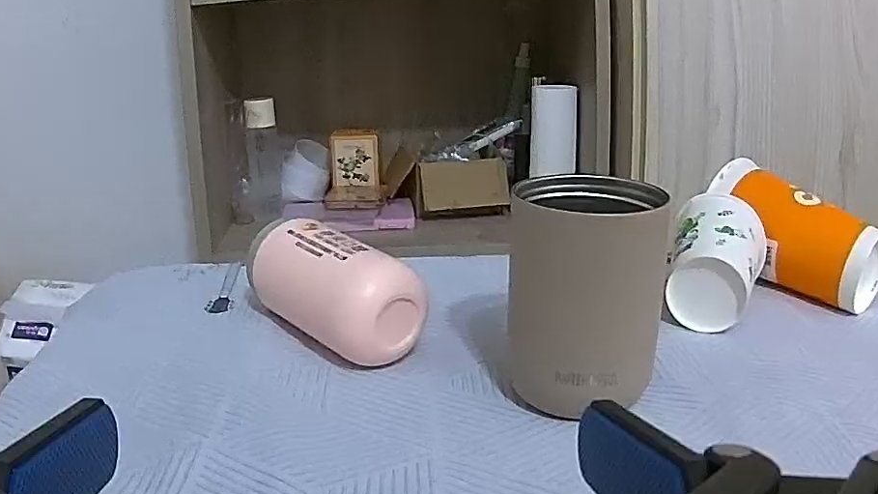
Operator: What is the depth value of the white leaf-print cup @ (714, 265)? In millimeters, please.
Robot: 389
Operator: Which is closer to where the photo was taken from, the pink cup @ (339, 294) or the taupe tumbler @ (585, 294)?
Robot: taupe tumbler
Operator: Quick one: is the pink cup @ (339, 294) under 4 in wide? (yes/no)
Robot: Yes
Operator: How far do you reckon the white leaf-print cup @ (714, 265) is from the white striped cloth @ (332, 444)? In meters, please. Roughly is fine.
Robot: 0.25
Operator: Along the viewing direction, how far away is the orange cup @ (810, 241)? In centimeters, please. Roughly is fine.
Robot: 42
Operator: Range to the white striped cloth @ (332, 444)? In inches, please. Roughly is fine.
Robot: 13
